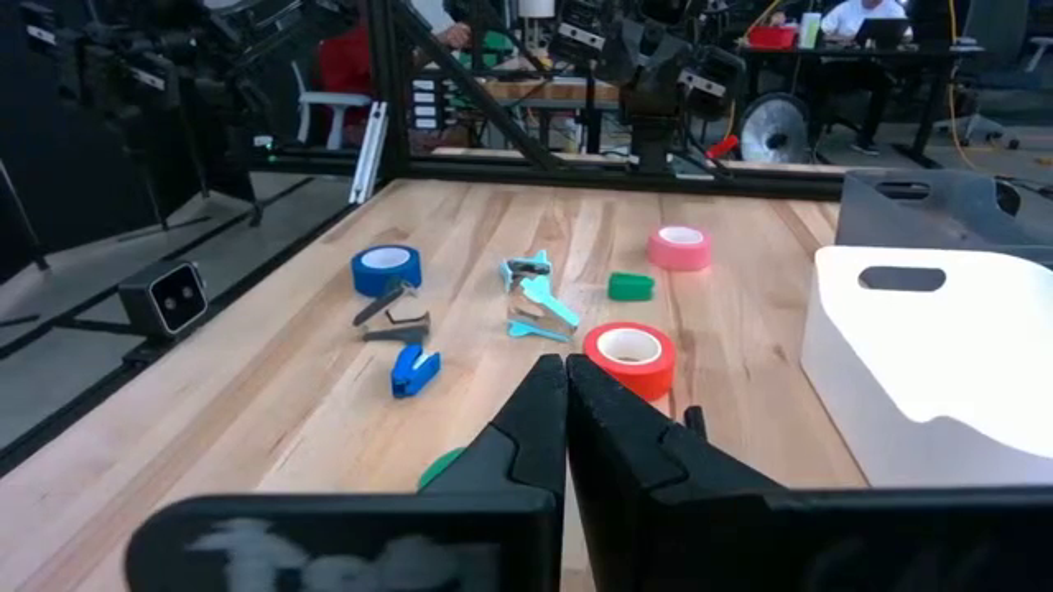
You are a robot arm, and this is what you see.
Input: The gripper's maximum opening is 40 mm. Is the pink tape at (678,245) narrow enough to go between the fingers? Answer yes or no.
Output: no
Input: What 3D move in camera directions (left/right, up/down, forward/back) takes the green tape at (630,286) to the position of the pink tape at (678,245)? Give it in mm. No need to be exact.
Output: 55 right, 40 up, 48 forward
